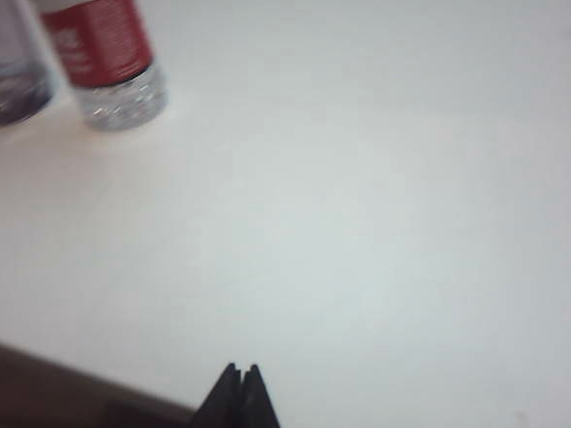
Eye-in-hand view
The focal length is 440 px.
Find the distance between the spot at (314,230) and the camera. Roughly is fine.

24 cm

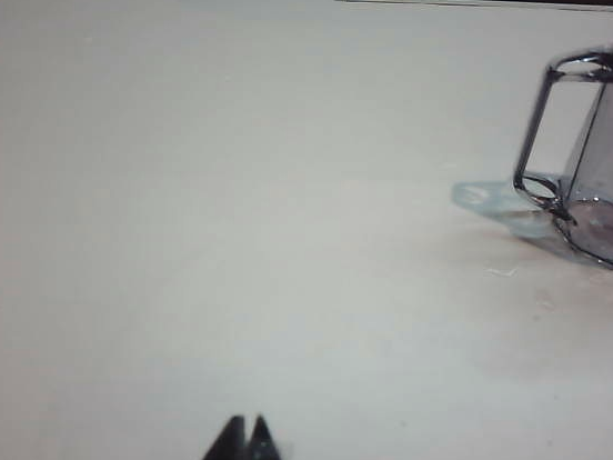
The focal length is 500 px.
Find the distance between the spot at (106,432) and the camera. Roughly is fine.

20 cm

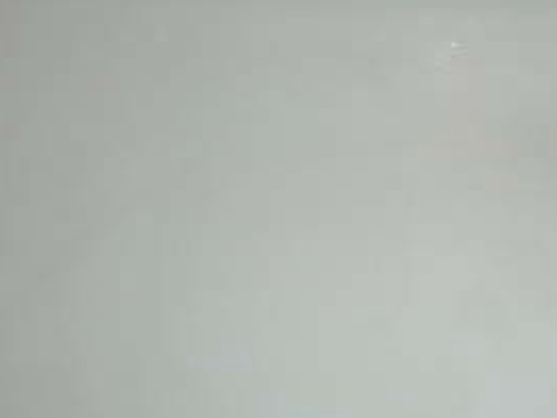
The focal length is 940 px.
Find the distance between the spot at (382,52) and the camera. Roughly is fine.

30 cm

